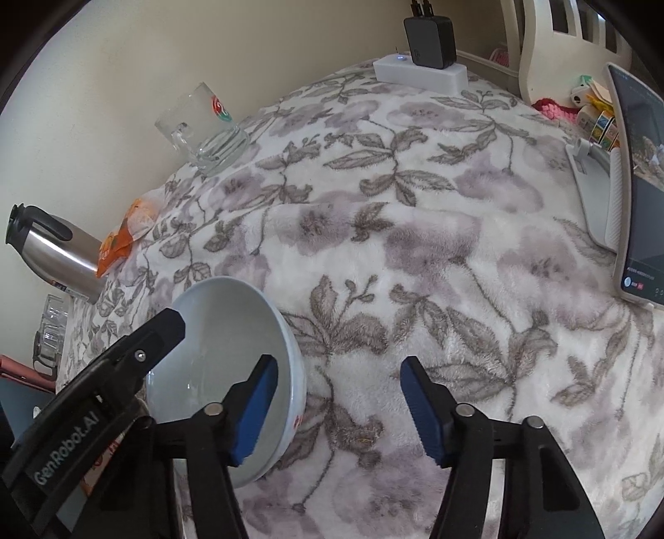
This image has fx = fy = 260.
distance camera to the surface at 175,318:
4 inches
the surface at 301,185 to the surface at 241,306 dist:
5 inches
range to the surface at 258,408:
3 inches
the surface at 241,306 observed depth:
5 inches
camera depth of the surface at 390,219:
6 inches
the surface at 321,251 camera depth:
7 inches
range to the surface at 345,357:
6 inches
